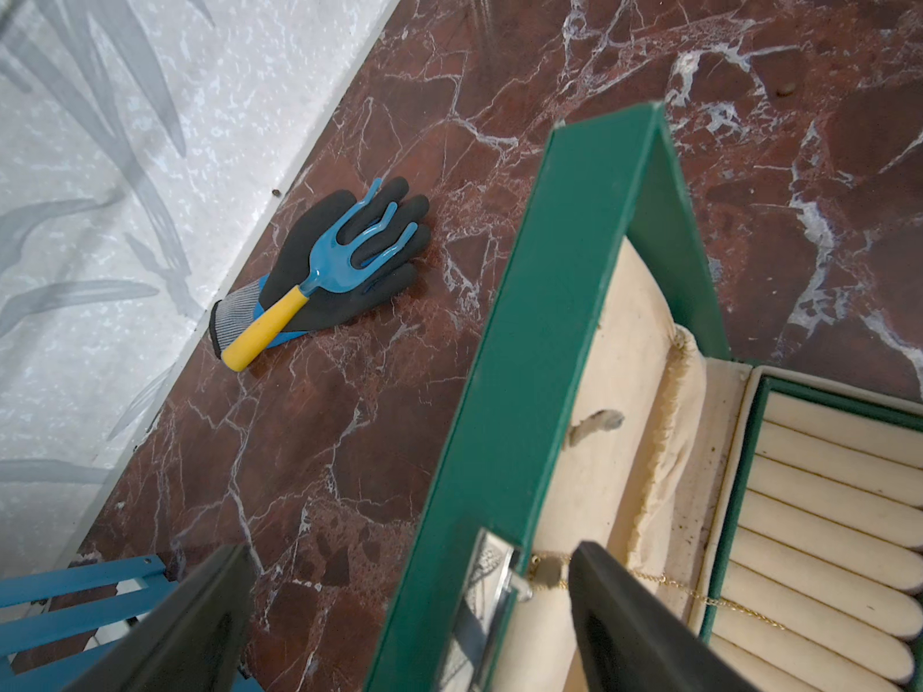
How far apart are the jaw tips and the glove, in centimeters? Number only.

28.6

